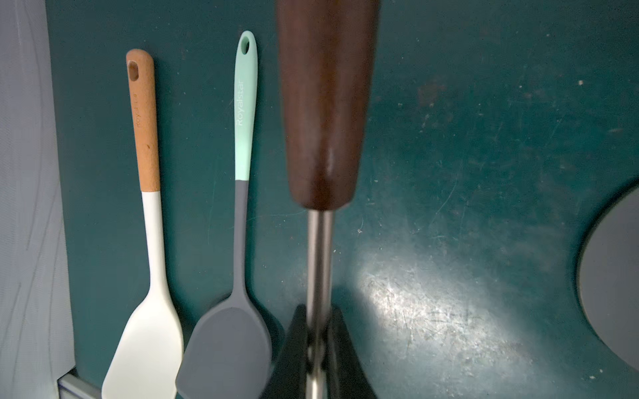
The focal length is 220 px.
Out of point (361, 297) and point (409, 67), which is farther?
point (361, 297)

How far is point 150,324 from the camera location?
0.836 ft

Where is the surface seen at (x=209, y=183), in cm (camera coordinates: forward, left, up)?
(21.8, 10.3, 0.9)

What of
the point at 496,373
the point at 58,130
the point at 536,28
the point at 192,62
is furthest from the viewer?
the point at 58,130

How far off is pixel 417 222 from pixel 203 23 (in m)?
0.240

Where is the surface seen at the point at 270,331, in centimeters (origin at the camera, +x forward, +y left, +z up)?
(22.4, 4.5, -13.0)

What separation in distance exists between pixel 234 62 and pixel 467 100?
7.26 inches

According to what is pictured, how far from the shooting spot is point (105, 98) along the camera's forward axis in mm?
241

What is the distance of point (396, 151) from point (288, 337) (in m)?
0.138

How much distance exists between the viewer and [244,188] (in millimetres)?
202

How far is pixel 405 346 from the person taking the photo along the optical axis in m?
0.187

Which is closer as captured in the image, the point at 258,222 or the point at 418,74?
the point at 418,74

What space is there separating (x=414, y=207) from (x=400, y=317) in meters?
0.087

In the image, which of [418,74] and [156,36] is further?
[156,36]

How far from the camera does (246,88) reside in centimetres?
18.8

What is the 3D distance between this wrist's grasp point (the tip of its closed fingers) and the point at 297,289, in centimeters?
11.9

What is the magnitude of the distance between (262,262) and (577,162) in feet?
0.794

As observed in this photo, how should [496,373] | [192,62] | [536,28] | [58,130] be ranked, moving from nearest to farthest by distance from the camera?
[536,28], [496,373], [192,62], [58,130]

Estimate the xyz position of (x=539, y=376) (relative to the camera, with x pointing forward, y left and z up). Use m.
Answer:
(0.162, -0.163, -0.126)

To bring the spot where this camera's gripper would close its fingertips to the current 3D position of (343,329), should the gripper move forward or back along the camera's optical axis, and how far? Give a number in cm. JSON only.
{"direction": "back", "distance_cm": 1.7}

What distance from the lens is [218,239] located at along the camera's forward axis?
0.226 m

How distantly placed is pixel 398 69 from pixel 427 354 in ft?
0.692

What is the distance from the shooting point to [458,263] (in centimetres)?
16.7

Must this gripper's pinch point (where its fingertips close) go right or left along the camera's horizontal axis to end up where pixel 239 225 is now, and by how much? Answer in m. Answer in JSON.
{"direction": "left", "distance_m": 0.072}

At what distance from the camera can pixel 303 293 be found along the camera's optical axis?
208mm

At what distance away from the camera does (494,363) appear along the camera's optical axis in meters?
0.170

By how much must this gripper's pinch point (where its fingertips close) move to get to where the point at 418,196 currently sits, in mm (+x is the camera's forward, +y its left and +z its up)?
(73, -77, 48)
